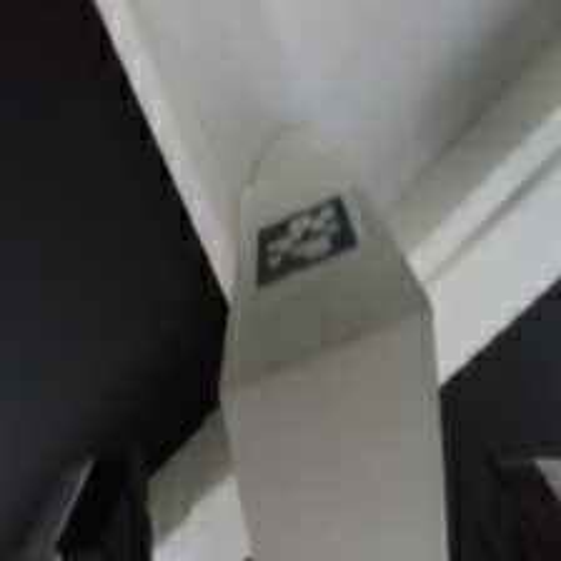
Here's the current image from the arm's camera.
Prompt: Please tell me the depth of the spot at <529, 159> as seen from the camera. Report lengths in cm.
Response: 11.9 centimeters.

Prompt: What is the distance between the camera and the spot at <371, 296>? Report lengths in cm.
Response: 6.2 centimeters.

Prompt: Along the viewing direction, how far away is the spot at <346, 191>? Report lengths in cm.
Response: 9.7 centimeters.

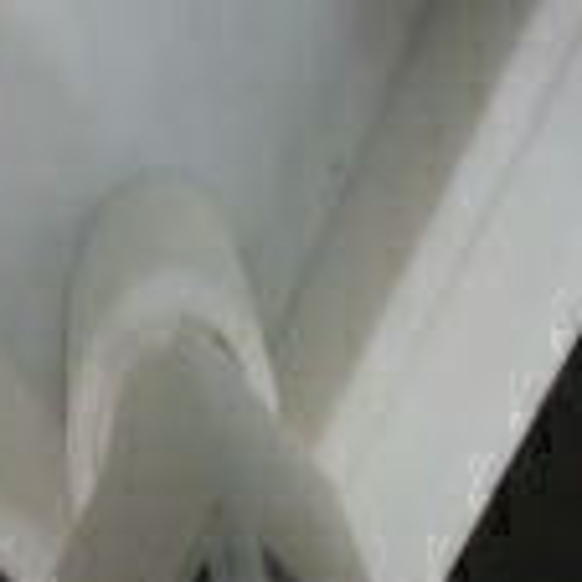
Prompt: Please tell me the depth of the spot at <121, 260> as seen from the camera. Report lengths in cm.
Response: 12.5 centimeters.

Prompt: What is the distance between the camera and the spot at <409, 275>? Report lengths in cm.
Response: 12.7 centimeters.

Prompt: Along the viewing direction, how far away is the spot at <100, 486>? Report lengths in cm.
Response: 9.7 centimeters.

